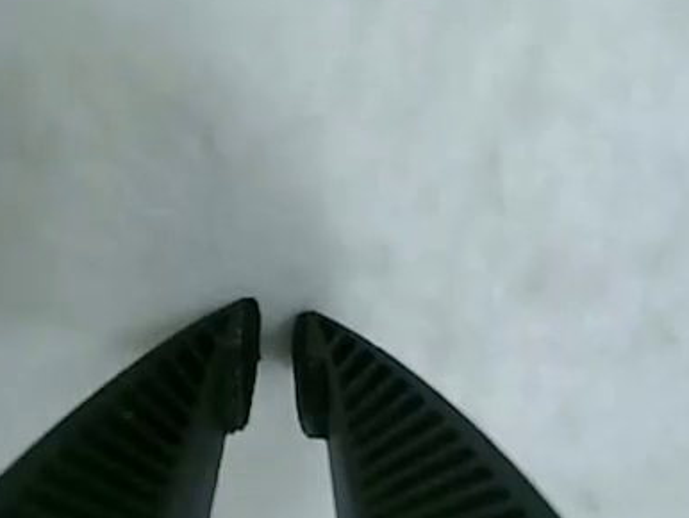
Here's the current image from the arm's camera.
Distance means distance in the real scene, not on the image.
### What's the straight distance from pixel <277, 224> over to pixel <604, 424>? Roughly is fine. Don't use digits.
three inches

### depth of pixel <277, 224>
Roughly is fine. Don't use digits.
six inches

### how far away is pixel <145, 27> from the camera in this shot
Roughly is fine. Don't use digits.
five inches

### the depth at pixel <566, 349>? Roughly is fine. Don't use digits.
six inches

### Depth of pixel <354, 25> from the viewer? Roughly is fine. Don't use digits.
five inches

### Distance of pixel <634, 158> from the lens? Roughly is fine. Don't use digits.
six inches

